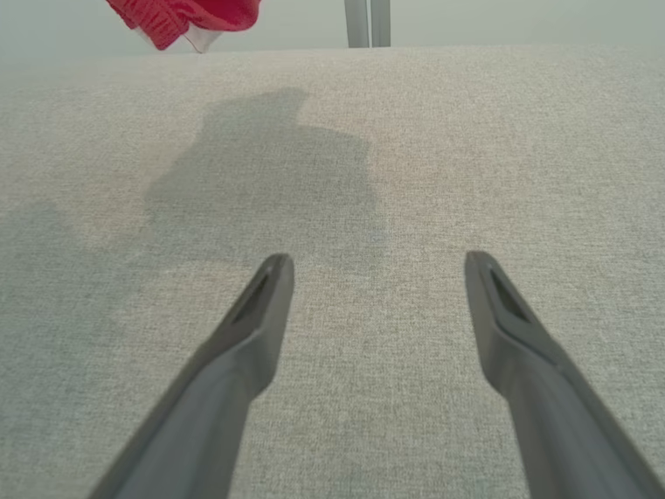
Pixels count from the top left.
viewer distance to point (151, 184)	0.290 m.
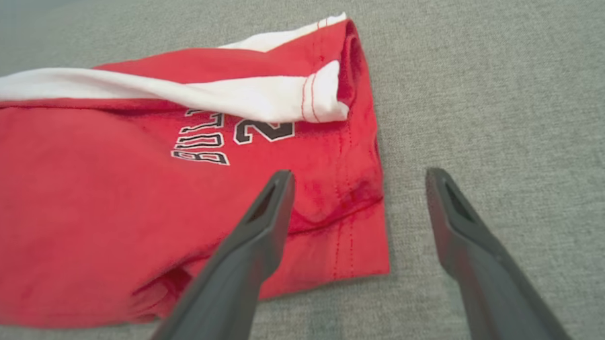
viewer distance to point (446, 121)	0.148 m.
